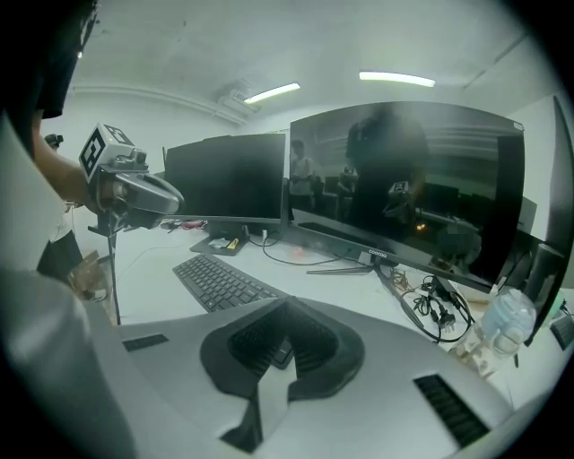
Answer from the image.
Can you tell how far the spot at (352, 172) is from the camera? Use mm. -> approximately 296 millimetres
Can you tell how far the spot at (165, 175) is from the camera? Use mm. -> approximately 456 millimetres
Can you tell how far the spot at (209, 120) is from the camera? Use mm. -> approximately 2458 millimetres
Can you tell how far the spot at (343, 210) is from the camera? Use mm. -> approximately 340 millimetres
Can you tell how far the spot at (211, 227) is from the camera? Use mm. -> approximately 579 millimetres
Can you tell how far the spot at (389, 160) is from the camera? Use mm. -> approximately 230 millimetres
